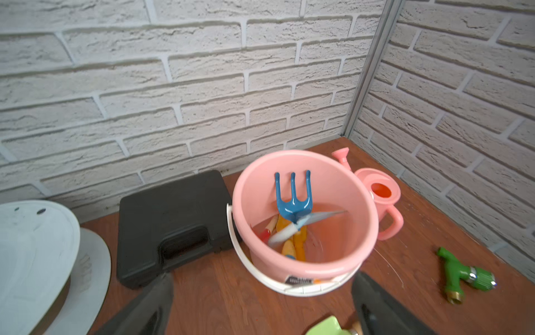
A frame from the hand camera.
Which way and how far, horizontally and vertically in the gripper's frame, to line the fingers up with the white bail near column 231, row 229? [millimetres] 49 millimetres left / 112 millimetres down
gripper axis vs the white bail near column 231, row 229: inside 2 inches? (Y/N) N
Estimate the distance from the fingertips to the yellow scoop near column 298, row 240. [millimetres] 314 millimetres
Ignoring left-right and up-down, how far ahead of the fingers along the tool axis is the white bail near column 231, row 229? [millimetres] 153 millimetres
